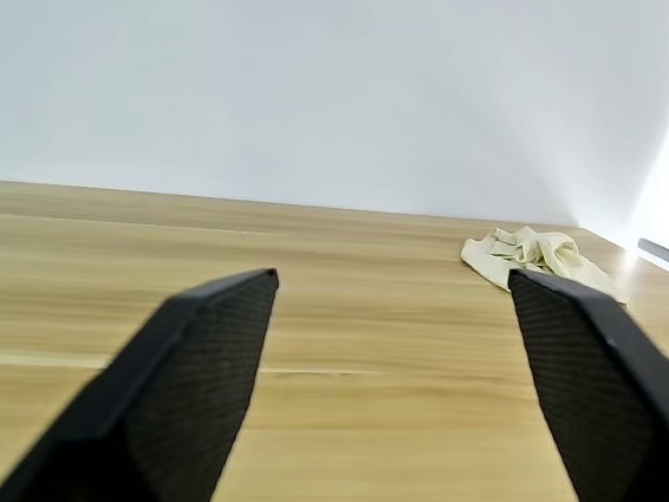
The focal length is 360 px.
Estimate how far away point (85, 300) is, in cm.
35.4
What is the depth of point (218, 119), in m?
0.630
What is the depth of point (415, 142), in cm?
68.3
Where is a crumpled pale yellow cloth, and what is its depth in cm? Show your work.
Pixel: (537, 256)
Endpoints: (461, 252), (599, 267)
Size in pixels = √((599 − 461)² + (267 − 252)²) = 139 px
Physical size ≈ 19.9 cm
Distance from the camera = focal length × physical size / size in pixels = 360 × 19.9 / 139 = 51.5 cm
